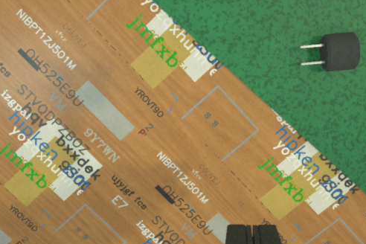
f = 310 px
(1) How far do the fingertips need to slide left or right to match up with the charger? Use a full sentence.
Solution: I need to move sideways to line up with the charger, and the move is 0.068 m to the right.
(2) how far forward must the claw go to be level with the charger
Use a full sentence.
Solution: The forward offset of the charger from the gripper's fingertips along the tool axis is 0.104 m.
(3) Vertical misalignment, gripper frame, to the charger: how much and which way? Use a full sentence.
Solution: To line the gripper up with the charger in its own frame, it must move 0.070 m up.
